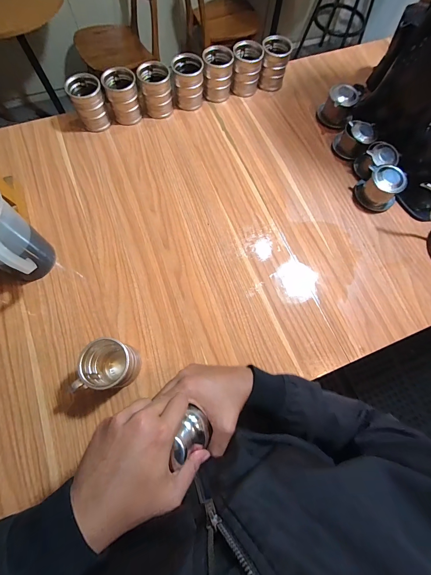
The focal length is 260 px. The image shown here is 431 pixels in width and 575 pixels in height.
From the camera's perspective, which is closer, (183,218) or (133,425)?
(133,425)

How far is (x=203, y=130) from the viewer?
2.160 feet

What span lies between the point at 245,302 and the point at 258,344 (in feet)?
0.284

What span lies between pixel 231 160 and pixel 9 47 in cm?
222.8

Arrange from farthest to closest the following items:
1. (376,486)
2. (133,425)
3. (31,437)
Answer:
(31,437), (133,425), (376,486)

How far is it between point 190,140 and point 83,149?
26.2 cm

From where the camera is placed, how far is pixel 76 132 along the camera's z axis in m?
0.644

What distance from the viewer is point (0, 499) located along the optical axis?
1.309 feet

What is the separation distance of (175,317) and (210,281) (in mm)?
102

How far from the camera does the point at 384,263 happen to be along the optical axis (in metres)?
0.566

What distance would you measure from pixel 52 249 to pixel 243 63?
638mm

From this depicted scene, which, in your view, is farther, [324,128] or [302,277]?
[324,128]

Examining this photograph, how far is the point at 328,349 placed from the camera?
49.7cm

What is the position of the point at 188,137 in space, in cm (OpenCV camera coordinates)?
(-6.8, -37.8, 65.0)

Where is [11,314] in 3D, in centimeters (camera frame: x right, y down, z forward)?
(-39.0, 5.1, 49.4)

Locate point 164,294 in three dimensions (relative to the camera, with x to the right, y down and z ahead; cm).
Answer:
(-10.3, 1.4, 51.6)

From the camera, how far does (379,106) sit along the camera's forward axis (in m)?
0.647

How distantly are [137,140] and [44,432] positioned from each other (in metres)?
0.647

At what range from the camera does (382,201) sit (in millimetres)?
605

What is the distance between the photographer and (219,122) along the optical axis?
2.205 ft

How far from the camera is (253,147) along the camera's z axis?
0.652 meters

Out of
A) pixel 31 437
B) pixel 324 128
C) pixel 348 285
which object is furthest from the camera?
pixel 324 128

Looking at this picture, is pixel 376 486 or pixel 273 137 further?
pixel 273 137
